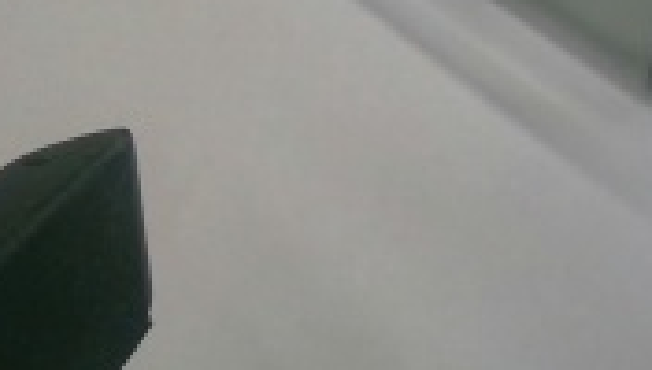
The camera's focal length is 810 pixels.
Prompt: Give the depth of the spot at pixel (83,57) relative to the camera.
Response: Somewhere near 8.6in.

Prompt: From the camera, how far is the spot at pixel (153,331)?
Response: Maybe 6.5in.

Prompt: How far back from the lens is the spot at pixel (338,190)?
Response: Roughly 7.1in from the viewpoint.

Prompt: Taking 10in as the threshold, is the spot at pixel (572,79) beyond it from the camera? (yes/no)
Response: No.

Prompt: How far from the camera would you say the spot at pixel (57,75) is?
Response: Depth: 8.5in.

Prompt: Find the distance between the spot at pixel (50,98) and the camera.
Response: Around 8.3in.

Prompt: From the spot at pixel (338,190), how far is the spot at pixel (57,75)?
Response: Approximately 3.3in.

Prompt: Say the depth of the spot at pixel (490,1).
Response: Roughly 8.2in from the viewpoint.

